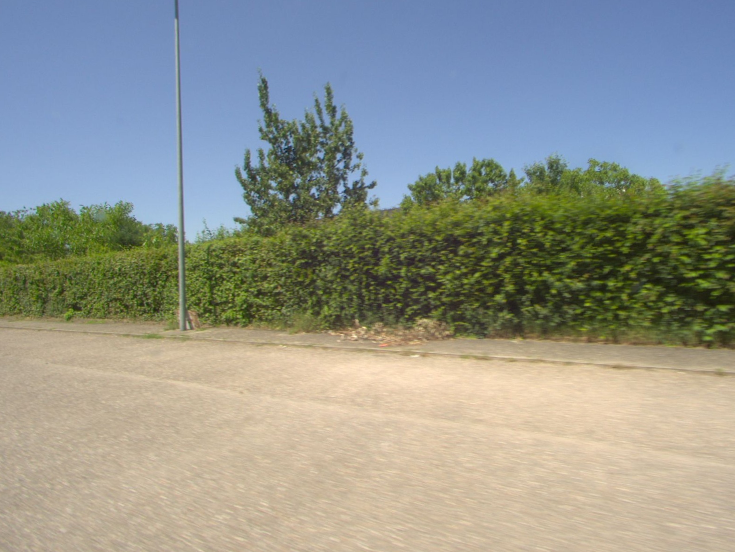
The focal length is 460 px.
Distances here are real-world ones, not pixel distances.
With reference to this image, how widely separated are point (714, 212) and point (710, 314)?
1409 mm

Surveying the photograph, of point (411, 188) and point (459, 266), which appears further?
point (411, 188)

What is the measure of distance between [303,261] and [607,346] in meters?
6.39

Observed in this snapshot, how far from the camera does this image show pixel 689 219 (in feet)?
21.6

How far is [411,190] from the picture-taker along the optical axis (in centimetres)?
1973

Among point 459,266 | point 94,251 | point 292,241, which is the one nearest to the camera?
point 459,266

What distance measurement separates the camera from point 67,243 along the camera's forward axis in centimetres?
1970

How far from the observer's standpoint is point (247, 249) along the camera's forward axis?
38.0ft

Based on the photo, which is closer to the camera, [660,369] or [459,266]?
[660,369]

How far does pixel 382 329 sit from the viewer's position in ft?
30.8

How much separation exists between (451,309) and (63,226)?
1759 cm

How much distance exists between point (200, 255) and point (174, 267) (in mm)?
1407

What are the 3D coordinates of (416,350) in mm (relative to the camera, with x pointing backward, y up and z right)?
(-7597, -1179, 810)

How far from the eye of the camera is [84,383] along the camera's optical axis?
680cm

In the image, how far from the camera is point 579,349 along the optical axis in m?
6.90

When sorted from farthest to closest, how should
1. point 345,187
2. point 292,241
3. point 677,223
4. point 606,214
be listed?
point 345,187, point 292,241, point 606,214, point 677,223

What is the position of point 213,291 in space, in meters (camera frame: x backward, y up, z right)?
(-12.23, -0.40, -4.03)

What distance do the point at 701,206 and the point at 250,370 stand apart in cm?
705

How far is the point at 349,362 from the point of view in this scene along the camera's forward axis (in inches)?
281

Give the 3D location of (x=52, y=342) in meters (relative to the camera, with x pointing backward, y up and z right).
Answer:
(-11.77, -1.59, -7.86)

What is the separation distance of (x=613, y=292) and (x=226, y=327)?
29.8ft

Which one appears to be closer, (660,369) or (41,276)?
(660,369)

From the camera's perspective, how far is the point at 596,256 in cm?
736
